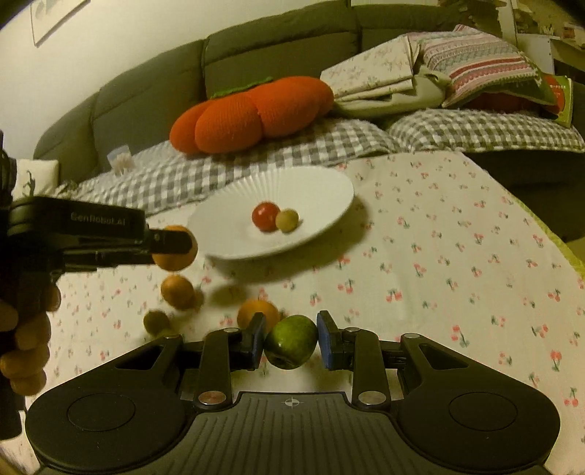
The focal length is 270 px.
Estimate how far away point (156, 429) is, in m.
0.042
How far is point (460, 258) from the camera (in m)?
0.230
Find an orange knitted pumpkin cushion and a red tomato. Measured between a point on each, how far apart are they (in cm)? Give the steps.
Orange knitted pumpkin cushion: pixel (226, 124), depth ≈ 42.4 cm
Red tomato: pixel (265, 213), depth ≈ 32.8 cm
Gap across the image ≈ 19.2 cm
Depth gap = 42.4 - 32.8 = 9.6 cm
Total distance = sqrt(gap across the image^2 + depth gap^2) = sqrt(19.2^2 + 9.6^2) = 21.5 cm
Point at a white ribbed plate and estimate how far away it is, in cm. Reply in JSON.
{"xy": [320, 193], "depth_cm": 34.8}
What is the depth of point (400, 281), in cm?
23.0
